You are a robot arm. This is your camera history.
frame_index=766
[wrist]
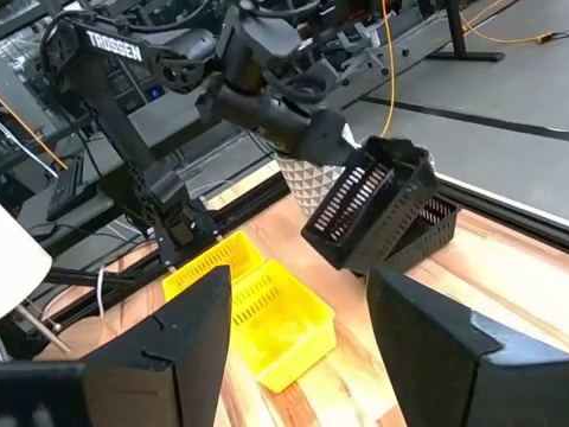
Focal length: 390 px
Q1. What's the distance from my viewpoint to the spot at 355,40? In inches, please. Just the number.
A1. 146.6

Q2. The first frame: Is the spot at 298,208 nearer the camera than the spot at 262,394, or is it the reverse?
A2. spot at 262,394

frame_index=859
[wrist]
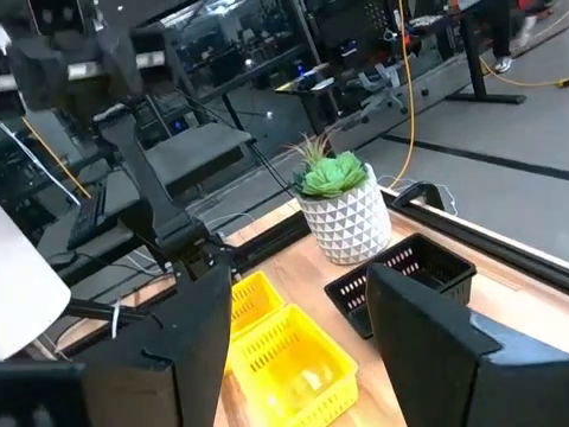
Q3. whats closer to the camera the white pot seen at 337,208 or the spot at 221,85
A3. white pot seen at 337,208

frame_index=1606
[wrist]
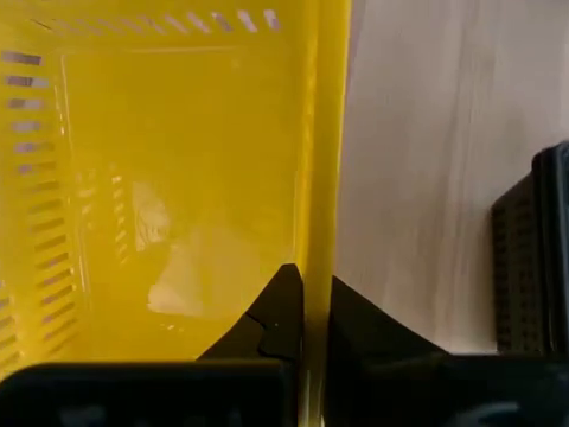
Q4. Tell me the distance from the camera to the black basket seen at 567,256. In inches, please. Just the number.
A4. 6.5

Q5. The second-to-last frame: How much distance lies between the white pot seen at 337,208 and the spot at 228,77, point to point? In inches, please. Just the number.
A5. 135.4

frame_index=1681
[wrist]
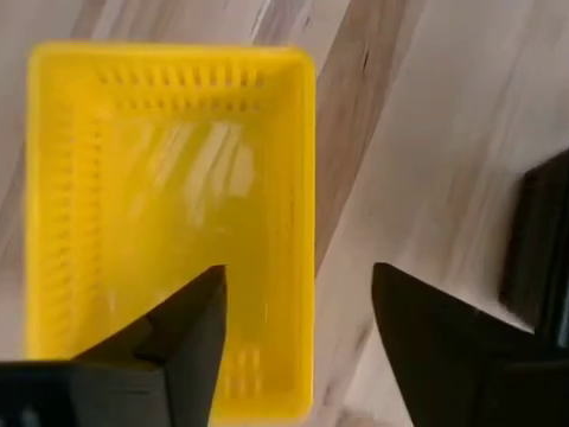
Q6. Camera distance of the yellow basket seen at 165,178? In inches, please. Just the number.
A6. 8.5

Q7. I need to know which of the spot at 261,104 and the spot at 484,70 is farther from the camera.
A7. spot at 484,70

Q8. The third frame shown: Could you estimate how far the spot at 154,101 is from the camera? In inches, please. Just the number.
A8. 7.2

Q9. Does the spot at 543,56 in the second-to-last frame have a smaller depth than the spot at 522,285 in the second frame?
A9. Yep.

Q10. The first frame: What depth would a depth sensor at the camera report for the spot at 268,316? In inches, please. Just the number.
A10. 20.9

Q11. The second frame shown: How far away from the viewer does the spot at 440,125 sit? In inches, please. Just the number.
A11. 127.4

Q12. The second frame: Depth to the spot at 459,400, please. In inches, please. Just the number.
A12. 2.6

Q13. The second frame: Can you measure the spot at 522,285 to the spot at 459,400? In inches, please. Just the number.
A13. 19.3

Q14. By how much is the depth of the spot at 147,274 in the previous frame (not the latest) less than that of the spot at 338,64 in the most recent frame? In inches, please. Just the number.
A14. 1.4

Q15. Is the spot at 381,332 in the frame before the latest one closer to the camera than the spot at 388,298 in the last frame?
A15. Yep.

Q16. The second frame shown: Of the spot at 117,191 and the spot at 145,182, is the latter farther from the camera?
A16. Nope.

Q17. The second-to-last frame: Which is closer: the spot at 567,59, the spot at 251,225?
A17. spot at 251,225

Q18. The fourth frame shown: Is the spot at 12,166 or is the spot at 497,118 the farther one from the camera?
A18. spot at 497,118

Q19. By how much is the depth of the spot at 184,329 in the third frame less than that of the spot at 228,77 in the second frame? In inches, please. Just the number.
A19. 138.5

